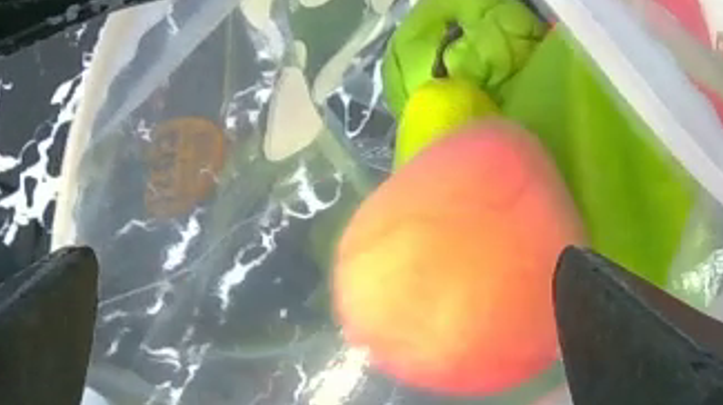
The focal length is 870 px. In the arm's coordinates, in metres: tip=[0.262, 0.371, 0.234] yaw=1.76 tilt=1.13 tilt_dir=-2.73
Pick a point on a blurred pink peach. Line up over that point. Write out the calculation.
Blurred pink peach: pixel (459, 259)
Spot straight below the gripper: (451, 290)
Offset right in the picture ~ 0.002 m
Offset up in the picture ~ 0.008 m
Picture right, in the arm's axes = (cos(yaw), sin(yaw)) = (cos(1.76), sin(1.76)) = (-0.188, 0.982)
Picture up, in the arm's axes = (-sin(yaw), cos(yaw)) = (-0.982, -0.188)
Move = offset right * picture right + offset up * picture up = 0.002 * (-0.188, 0.982) + 0.008 * (-0.982, -0.188) = (-0.008, 0.000) m
Goal = tip + move = (0.262, 0.371) + (-0.008, 0.000) = (0.254, 0.371) m
Distance to move = sqrt((-0.008)**2 + 0.000**2) = 0.008 m
Lined up before moving (within 0.02 m)? 0.008 < 0.02, so yes
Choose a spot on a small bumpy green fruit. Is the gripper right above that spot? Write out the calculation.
Small bumpy green fruit: pixel (459, 32)
Spot straight below the gripper: (451, 290)
Offset right in the picture ~ -0.010 m
Offset up in the picture ~ 0.084 m
Picture right, in the arm's axes = (cos(yaw), sin(yaw)) = (cos(1.76), sin(1.76)) = (-0.188, 0.982)
Picture up, in the arm's axes = (-sin(yaw), cos(yaw)) = (-0.982, -0.188)
Move = offset right * picture right + offset up * picture up = -0.010 * (-0.188, 0.982) + 0.084 * (-0.982, -0.188) = (-0.081, -0.026) m
Goal = tip + move = (0.262, 0.371) + (-0.081, -0.026) = (0.181, 0.345) m
Distance to move = sqrt((-0.081)**2 + (-0.026)**2) = 0.085 m
Lined up (within 0.02 m)? 0.085 >= 0.02, so no
